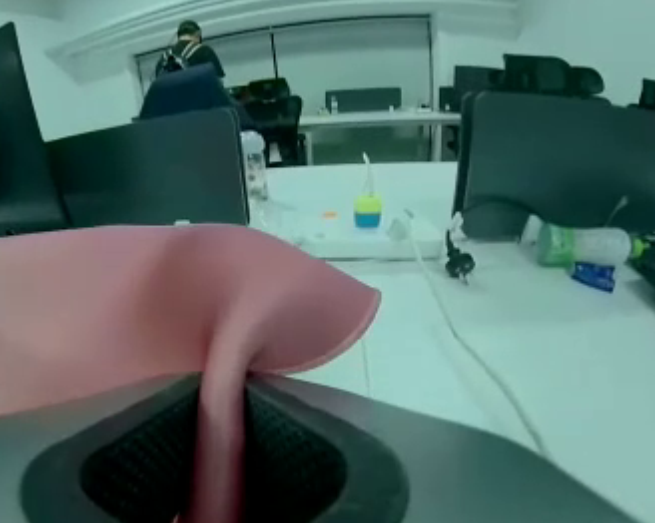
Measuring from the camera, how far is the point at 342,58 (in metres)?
2.984

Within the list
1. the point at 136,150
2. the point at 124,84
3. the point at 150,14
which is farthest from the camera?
the point at 124,84

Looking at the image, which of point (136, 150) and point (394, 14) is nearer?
point (136, 150)

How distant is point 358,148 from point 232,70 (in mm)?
1739

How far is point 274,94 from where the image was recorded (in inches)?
81.82

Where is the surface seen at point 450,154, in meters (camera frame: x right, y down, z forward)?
(1.257, -1.009, 2.960)

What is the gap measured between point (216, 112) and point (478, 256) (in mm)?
492

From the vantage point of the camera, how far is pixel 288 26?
275.3 centimetres

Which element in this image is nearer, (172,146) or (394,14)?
(172,146)

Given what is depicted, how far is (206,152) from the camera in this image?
0.449m

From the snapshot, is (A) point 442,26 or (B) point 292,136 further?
(A) point 442,26

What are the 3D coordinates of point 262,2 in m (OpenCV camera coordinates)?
(-0.466, -2.579, 2.346)

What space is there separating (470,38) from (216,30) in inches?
109.41

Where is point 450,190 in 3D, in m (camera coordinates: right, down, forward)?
(0.337, -0.181, 0.824)

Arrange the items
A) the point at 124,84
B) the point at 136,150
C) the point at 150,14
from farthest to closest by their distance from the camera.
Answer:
the point at 124,84 → the point at 150,14 → the point at 136,150

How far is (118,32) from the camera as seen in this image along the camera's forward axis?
210.1cm

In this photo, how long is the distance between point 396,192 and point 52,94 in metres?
3.974

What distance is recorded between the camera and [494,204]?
0.510 meters

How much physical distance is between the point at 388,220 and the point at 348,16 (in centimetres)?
336.7

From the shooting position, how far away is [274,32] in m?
2.774

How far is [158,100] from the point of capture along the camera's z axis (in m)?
0.976

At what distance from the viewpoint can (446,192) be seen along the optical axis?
2.655 ft

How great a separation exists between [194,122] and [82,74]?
4063mm
